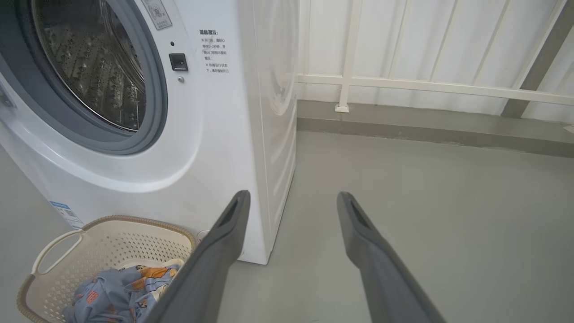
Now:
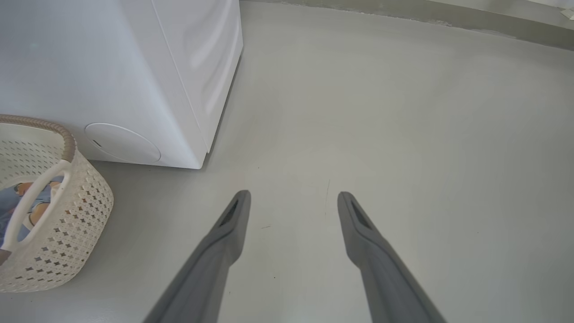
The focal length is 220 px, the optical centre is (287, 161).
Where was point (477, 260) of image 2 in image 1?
out of view
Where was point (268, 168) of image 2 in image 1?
[318, 269]
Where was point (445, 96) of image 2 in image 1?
[464, 210]
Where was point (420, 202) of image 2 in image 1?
[450, 309]
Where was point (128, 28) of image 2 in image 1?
[257, 188]
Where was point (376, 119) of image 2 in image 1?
[404, 229]
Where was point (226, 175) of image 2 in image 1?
[285, 273]
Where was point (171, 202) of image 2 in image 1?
[243, 292]
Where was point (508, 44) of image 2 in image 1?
[519, 159]
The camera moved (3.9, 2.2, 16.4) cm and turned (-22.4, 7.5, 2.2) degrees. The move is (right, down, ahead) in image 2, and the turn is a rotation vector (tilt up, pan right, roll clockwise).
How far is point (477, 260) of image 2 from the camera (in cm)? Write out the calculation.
Same point in image 1: out of view, so can't triangulate
Estimated depth ≈ 32.6 cm
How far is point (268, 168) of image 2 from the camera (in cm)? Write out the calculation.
Same point in image 1: (318, 269)
Lens distortion: small
Corrected for the turn = (318, 269) rotated by (22.4, -7.5, -2.2) degrees = (289, 174)
Disparity in x = 289 - 268 = 21 px
Pixels from centre = 289 - 287 = 2 px
Depth = (focal length * move right - pixels from centre * move ahead) / disparity = (220 * 3.9 - 2 * 16.4) / 21 = (858 - 32.8) / 21 = 825.2 / 21 = 39.3 cm
